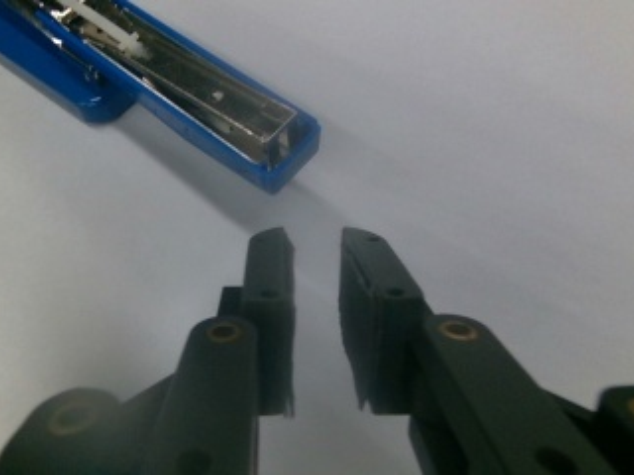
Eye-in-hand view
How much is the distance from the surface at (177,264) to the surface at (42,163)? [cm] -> Close to 7.1 centimetres.
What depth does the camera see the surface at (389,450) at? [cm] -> Close to 12.3 centimetres.
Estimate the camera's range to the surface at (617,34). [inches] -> It's 7.2 inches away.
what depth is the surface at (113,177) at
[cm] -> Roughly 15.4 centimetres from the viewpoint.
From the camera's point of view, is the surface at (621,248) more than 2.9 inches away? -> yes
